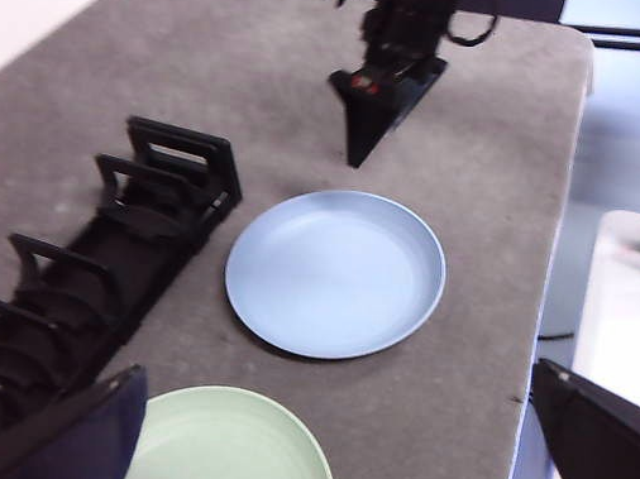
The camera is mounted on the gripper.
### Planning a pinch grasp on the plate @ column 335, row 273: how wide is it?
About 0.202 m.

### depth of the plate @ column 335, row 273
About 0.548 m.

